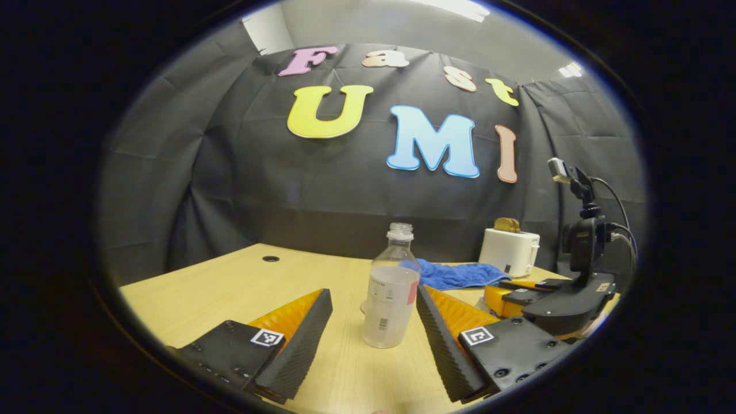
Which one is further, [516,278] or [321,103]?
[321,103]

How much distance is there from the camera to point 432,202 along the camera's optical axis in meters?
0.663

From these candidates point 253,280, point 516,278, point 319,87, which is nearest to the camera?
point 253,280

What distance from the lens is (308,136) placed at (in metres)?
0.649

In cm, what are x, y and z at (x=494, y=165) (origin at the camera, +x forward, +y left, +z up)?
(65.7, -55.9, 22.5)

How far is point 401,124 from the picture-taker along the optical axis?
0.646 metres

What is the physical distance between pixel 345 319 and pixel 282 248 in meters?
0.507

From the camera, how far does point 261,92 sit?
24.73 inches

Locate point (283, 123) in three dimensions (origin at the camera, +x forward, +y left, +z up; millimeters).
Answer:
(643, 366, 423)

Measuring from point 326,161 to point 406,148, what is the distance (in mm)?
310

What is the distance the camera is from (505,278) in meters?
0.392

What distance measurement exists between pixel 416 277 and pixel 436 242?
0.528 metres

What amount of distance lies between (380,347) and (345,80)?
3.313ft

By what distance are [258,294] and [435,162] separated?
28.98 inches

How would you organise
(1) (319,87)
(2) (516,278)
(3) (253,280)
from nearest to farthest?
(3) (253,280), (2) (516,278), (1) (319,87)

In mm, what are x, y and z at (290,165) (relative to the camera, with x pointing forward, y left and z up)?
(655, 306, 201)

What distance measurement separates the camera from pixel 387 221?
0.670m

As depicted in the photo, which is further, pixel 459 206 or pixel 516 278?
pixel 459 206

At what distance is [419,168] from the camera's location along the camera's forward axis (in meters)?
0.656

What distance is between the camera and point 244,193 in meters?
0.660

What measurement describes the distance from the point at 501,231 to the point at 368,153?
1.989 feet

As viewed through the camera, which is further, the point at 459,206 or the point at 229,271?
the point at 459,206

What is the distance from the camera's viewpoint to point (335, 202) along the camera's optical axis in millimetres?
666
